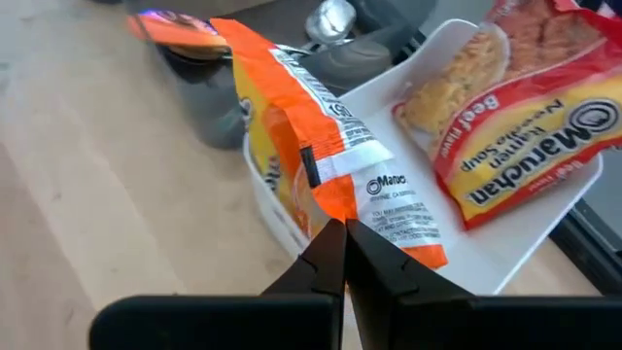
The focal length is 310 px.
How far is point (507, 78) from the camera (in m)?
0.185
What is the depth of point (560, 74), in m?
0.172
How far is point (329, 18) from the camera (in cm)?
27.8
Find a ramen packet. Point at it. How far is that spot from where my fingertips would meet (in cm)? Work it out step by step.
Where the fingertips would meet: pixel (343, 230), depth ~ 10.9 cm
Ramen packet: pixel (515, 115), depth ~ 18.6 cm
Forward = object depth - fingertip depth = 18.6 - 10.9 = 7.7 cm
Right of the fingertips ~ 11.0 cm
Down from the fingertips ~ -5.5 cm
Distance = sqrt(forward**2 + right**2 + down**2) = sqrt(7.7**2 + 11.0**2 + (-5.5)**2) = 14.5 cm
